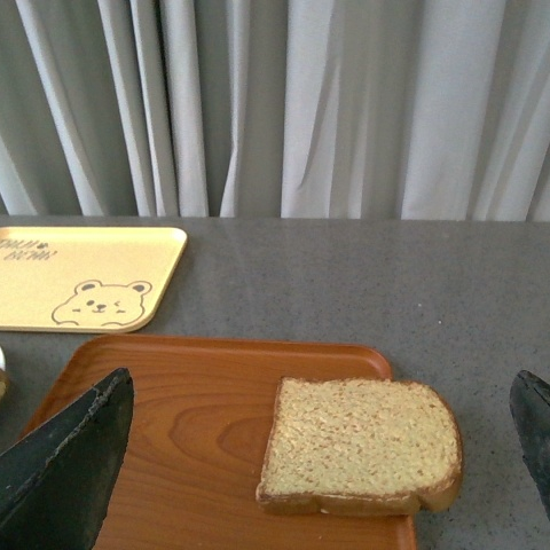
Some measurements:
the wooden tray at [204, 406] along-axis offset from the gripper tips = 8.6 inches
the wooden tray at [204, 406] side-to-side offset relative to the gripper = Left by 3.1 inches
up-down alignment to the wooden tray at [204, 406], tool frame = Down by 9.0 inches
